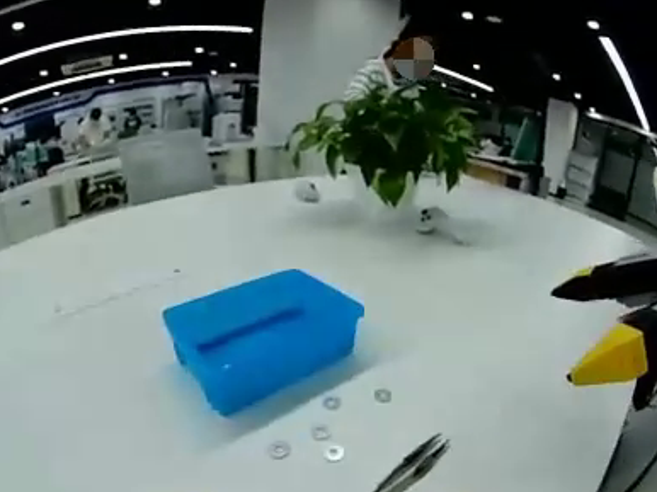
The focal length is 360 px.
> closer to camera: the spot at pixel [557, 341] or the spot at pixel [252, 252]? Use a full sentence.
In the depth comparison of the spot at pixel [557, 341] and the spot at pixel [252, 252], the closer one is the spot at pixel [557, 341].
> Range to the spot at pixel [172, 137], in metres? Use a full sentence.
The range from the camera to the spot at pixel [172, 137] is 1.604 metres.
> What's farther from the viewpoint: the spot at pixel [225, 89] or the spot at pixel [494, 458]? Use a full sentence.
From the camera's viewpoint, the farther of the spot at pixel [225, 89] and the spot at pixel [494, 458] is the spot at pixel [225, 89].
> Compared with the spot at pixel [102, 324], is the spot at pixel [201, 160] closer to the camera?
No
